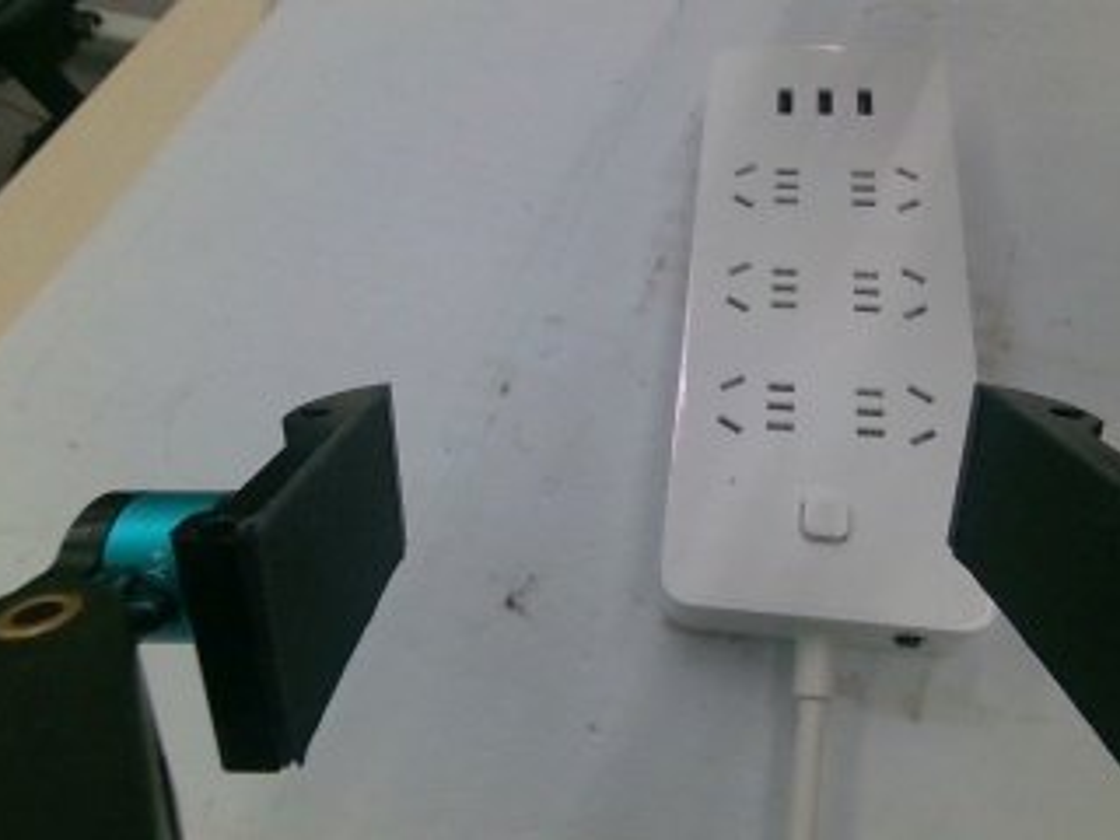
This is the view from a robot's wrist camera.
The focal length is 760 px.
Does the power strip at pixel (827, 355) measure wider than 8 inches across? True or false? false
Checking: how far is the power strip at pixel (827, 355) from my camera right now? Its depth is about 0.228 meters.
